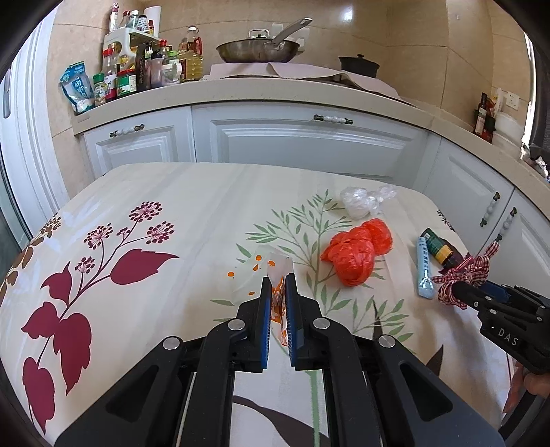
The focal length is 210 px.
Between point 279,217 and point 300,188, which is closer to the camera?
point 279,217

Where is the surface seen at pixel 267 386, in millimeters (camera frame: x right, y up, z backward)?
(-8, -107, -116)

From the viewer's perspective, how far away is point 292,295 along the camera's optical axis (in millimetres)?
99

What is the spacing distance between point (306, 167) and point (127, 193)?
0.491m

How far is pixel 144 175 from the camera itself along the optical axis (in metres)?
0.360

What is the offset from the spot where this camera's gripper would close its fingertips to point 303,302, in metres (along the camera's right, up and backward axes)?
(0.012, 0.001, 0.035)

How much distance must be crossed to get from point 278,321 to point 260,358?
0.265ft

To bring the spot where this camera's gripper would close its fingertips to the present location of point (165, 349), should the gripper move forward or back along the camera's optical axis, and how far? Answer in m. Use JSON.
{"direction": "back", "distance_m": 0.072}

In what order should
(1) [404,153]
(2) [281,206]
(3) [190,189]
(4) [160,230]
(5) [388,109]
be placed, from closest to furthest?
(4) [160,230], (2) [281,206], (3) [190,189], (5) [388,109], (1) [404,153]

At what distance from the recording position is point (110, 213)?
0.255 metres

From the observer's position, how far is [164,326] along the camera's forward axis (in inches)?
5.59

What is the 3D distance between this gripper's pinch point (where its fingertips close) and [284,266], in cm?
4.3

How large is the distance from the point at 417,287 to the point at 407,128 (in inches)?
24.29

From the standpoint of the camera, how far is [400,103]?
0.482m

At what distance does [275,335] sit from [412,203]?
33.8cm

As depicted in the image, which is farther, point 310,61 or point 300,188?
point 310,61

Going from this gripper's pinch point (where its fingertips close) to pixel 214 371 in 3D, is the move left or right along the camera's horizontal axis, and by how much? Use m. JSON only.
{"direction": "left", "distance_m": 0.019}

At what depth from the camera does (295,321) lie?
80 mm

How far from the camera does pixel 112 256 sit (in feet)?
0.629

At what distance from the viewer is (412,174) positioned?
2.243 ft

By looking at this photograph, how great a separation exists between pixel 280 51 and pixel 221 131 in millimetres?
372

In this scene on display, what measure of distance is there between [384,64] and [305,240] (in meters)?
1.245

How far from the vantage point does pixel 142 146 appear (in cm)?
47.0

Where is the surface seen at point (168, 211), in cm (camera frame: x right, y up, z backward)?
(-15.4, 2.7, -26.6)

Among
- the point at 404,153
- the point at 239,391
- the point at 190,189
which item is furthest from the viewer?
the point at 404,153

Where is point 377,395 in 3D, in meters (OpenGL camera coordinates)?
(0.033, -0.055, -0.048)

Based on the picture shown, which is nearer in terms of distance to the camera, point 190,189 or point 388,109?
point 190,189
